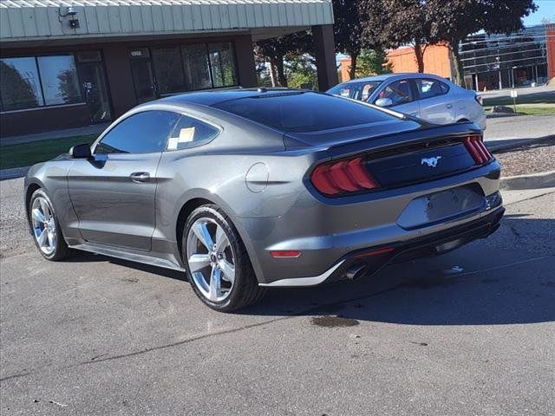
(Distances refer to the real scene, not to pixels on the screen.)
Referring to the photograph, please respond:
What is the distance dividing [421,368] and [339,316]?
3.19 feet

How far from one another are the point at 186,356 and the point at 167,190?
1.37 meters

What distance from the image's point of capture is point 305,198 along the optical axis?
382 cm

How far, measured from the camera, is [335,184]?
12.7 feet

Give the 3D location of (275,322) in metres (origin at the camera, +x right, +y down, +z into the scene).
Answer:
(-0.02, 0.81, 4.31)

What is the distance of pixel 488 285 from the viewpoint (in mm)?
4613

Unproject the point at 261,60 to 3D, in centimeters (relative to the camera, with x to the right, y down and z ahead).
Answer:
(-114, -1053, 4341)

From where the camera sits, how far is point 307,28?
2625 centimetres

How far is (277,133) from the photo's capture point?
4.28m

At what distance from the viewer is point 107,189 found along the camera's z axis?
5.33 m

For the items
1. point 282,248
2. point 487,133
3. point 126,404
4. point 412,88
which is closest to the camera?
point 126,404

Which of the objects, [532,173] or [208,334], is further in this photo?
[532,173]

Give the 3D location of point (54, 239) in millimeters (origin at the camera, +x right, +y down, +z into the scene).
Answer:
(-2341, 332, 6391)

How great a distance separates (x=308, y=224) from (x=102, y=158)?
98.8 inches

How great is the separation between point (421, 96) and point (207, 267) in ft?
24.7

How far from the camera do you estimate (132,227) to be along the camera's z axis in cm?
514

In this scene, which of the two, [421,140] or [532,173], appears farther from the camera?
[532,173]

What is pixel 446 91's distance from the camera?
11.3 meters

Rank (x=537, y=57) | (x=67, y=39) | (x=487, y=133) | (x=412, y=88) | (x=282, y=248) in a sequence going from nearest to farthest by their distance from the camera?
1. (x=282, y=248)
2. (x=412, y=88)
3. (x=487, y=133)
4. (x=67, y=39)
5. (x=537, y=57)

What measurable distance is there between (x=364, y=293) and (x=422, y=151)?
1218 millimetres

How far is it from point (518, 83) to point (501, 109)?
40.7 meters

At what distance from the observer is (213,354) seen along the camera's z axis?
3.88 metres

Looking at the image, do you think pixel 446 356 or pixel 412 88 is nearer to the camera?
pixel 446 356
